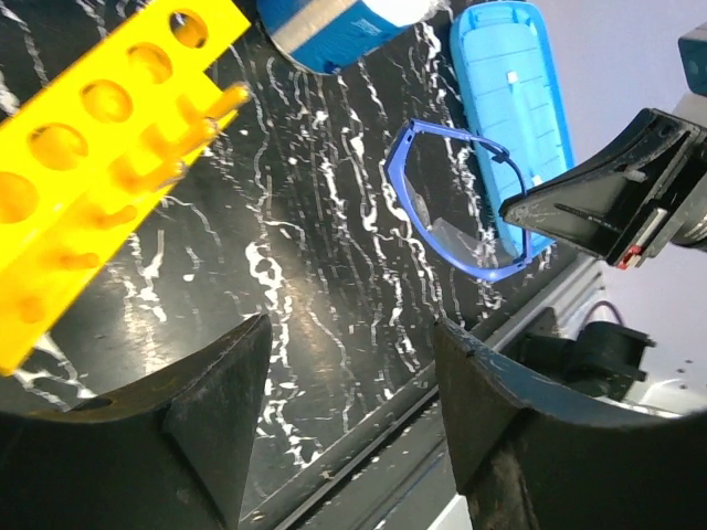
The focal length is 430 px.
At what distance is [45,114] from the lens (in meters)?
0.191

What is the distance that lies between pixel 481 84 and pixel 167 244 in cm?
44.3

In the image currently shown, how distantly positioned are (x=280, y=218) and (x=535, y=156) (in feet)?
1.455

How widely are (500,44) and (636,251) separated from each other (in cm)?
41.5

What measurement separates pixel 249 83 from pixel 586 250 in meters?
0.295

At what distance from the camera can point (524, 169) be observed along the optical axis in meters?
0.615

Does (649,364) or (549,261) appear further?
(549,261)

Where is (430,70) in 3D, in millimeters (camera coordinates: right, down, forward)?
(88, -234, 503)

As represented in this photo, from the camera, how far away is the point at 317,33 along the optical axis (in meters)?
0.338

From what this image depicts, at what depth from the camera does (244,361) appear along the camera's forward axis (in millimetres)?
115

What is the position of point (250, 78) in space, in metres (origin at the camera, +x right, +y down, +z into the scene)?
(-0.087, -0.158, 0.355)

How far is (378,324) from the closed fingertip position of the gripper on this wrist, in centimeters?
29.6

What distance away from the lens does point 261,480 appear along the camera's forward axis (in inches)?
13.93

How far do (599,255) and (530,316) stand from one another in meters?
0.339

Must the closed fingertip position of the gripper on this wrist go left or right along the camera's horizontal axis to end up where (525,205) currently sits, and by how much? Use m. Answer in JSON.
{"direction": "right", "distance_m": 0.123}

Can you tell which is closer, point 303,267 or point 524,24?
point 303,267

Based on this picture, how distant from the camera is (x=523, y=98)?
62.0 centimetres

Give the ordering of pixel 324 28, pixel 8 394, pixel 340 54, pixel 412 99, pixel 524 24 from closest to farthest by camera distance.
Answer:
pixel 8 394 < pixel 324 28 < pixel 340 54 < pixel 412 99 < pixel 524 24

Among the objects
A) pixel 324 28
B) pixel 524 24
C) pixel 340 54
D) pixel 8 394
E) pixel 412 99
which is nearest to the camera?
pixel 8 394

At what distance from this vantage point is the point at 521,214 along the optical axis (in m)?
0.307

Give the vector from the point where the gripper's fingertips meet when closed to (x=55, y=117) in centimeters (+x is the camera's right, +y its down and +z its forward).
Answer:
(-13.4, -8.8, 4.4)

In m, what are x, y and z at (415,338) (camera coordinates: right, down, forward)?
(0.067, 0.077, 0.477)

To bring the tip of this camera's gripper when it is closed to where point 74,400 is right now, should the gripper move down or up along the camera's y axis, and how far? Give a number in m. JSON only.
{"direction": "down", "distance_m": 0.064}

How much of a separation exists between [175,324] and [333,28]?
253 mm

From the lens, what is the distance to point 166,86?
0.224m

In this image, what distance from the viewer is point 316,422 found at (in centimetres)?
39.0

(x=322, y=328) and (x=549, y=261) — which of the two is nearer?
(x=322, y=328)
